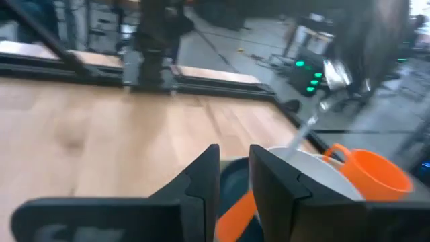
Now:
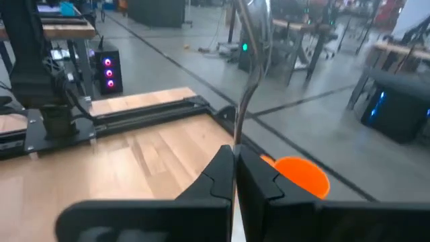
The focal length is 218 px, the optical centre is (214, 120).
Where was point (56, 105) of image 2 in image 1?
[159, 52]
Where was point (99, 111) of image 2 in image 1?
[177, 72]
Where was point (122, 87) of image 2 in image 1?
hidden
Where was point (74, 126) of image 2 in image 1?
[160, 75]
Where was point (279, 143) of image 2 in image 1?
hidden
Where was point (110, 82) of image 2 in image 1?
hidden
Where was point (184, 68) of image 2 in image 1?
[233, 69]
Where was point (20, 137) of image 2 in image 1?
[119, 72]
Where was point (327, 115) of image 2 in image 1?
hidden
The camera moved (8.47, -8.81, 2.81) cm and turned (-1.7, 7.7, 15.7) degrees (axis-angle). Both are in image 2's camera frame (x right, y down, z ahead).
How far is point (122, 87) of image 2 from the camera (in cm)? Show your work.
Same point in image 1: hidden, so can't triangulate
Depth by eye ~ 257.0 cm
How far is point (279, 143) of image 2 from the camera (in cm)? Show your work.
Same point in image 1: hidden, so can't triangulate
Depth by eye ~ 207.2 cm
